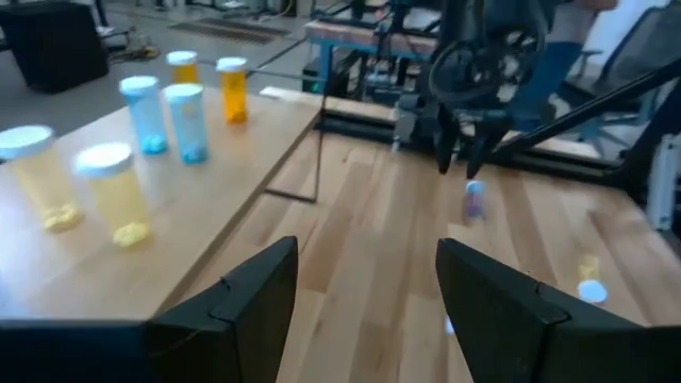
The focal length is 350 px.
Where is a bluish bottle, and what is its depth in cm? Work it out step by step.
Position in the image: (138, 86)
Opposite edges: (137, 76), (149, 153)
Size in the image = √((149 − 137)² + (153 − 76)²) = 78 px
True size ≈ 6.5 cm
Distance = focal length × true size ÷ size in the image = 350 × 6.5 ÷ 78 = 29.2 cm
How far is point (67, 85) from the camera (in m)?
2.700
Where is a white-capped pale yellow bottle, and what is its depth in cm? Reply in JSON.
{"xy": [27, 148], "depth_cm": 19.1}
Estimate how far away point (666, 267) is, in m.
0.460
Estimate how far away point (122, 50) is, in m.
3.378
